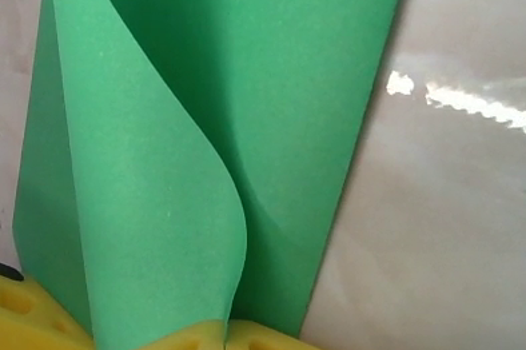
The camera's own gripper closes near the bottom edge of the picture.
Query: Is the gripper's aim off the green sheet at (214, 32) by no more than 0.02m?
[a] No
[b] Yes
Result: [a]
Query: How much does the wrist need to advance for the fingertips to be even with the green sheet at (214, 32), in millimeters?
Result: 16mm.
